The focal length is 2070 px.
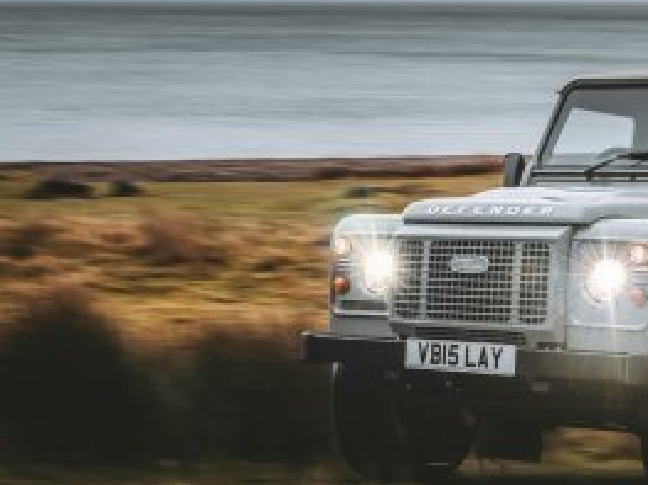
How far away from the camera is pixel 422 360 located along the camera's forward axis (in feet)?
29.7

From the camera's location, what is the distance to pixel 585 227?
8622mm

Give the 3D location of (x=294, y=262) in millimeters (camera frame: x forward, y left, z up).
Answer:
(18854, 267, -179)

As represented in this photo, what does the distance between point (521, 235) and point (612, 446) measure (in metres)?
3.94

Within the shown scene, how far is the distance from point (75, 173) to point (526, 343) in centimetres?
2688

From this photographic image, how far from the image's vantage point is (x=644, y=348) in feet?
27.5

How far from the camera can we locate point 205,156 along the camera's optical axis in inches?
1917

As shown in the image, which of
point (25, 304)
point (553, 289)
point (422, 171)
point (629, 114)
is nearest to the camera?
point (553, 289)

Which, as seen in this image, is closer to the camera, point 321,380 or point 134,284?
point 321,380

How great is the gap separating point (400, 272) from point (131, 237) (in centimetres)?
1021

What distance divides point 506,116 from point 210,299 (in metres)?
49.7

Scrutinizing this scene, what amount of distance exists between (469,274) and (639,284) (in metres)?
0.86

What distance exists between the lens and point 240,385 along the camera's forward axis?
11.8 meters

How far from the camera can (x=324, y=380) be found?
11.8 metres

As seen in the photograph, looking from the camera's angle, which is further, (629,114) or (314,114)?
(314,114)

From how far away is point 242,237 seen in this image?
20.0 metres

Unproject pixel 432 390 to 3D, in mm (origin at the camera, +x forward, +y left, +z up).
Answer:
(9121, -478, -653)

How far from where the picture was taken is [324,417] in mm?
11643

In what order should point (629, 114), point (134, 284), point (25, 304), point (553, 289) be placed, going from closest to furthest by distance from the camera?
point (553, 289), point (629, 114), point (25, 304), point (134, 284)

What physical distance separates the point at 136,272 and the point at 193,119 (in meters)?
46.6

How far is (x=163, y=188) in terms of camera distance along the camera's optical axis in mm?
27456

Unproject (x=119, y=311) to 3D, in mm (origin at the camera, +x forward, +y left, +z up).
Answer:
(15920, 1554, -525)

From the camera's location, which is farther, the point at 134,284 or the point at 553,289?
the point at 134,284
